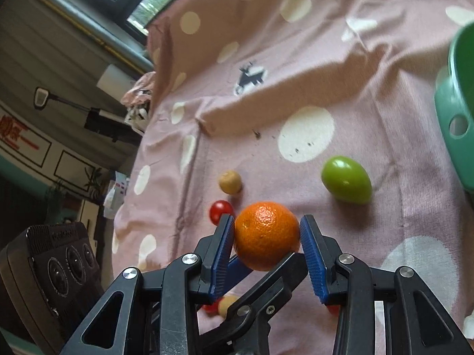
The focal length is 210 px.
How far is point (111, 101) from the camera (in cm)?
107.6
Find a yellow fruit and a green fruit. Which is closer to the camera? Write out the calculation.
Yellow fruit: pixel (231, 179), depth ~ 23.3 cm
Green fruit: pixel (345, 178), depth ~ 14.9 cm
Depths: 14.9 < 23.3
Answer: green fruit
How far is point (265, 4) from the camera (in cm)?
37.4
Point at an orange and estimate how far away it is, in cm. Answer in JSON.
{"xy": [266, 229], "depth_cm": 11.6}
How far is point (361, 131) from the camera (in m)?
0.186
